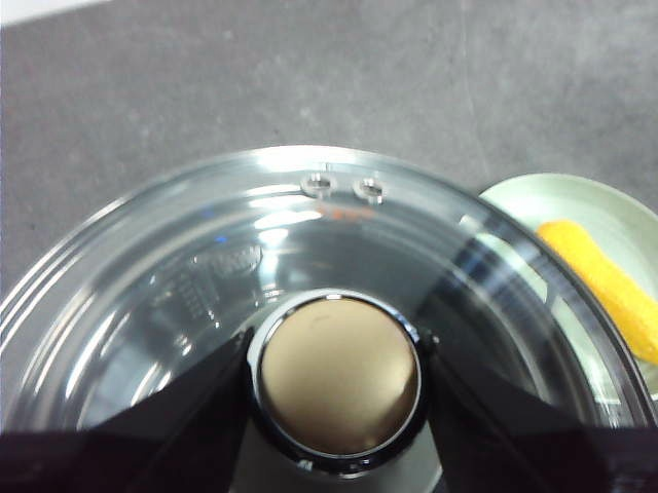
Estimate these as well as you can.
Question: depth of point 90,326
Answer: Looks like 167 millimeters.

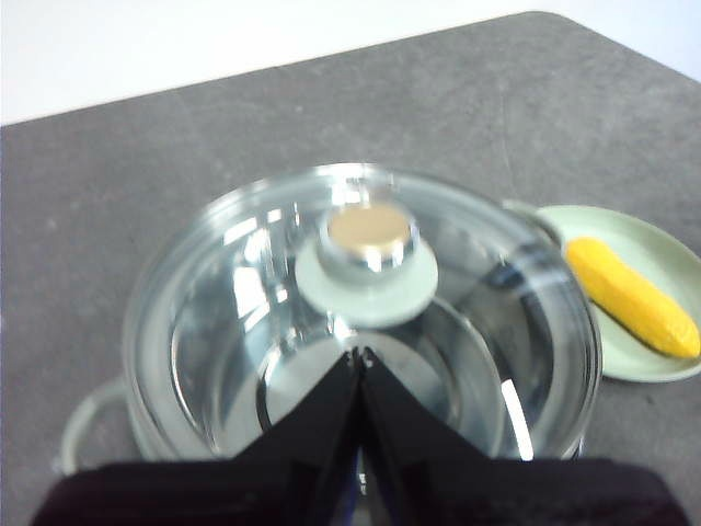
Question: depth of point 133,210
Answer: Looks like 526 millimeters.

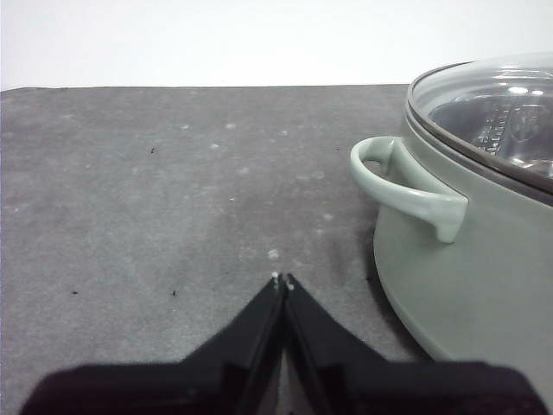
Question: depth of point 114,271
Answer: Looks like 309 millimeters.

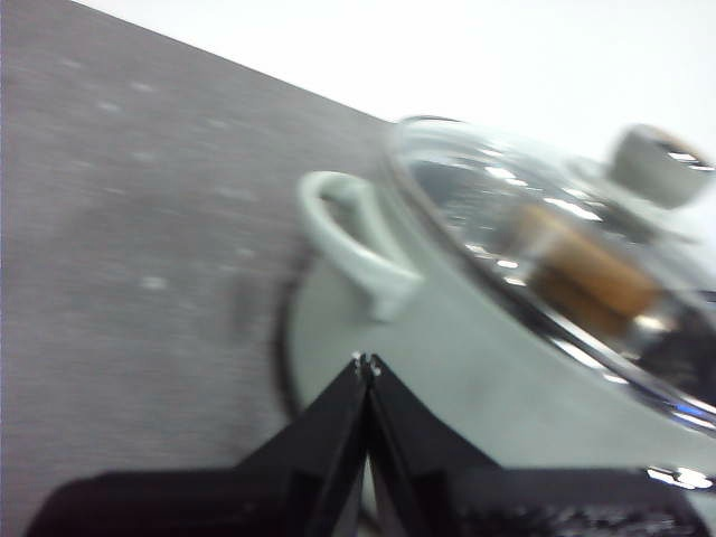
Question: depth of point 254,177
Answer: Looks like 458 millimeters.

